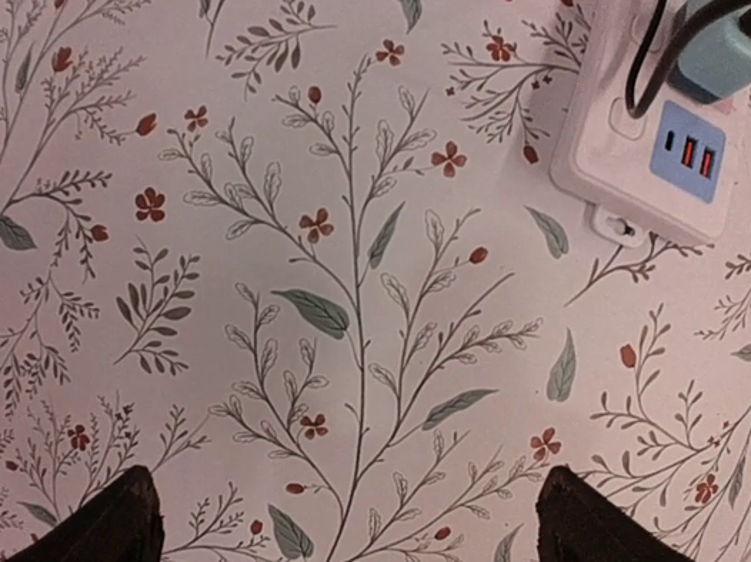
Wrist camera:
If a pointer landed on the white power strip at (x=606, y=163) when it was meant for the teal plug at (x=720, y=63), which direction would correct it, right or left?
right
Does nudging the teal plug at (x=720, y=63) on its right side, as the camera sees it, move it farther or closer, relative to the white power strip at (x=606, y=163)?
closer
